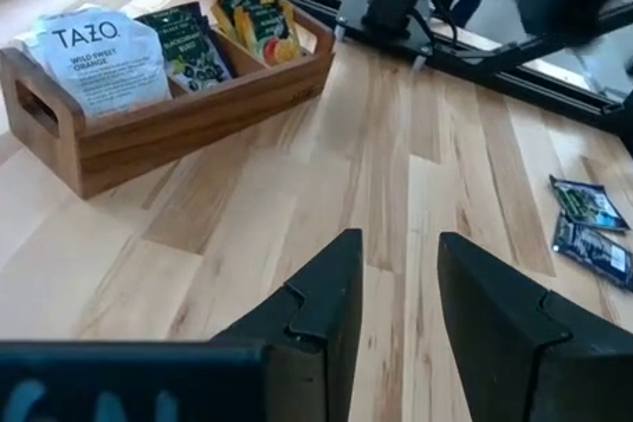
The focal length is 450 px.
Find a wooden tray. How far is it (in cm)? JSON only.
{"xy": [97, 152], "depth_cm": 26.3}
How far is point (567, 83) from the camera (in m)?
0.646
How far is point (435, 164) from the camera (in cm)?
43.0
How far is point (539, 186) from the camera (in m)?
0.462
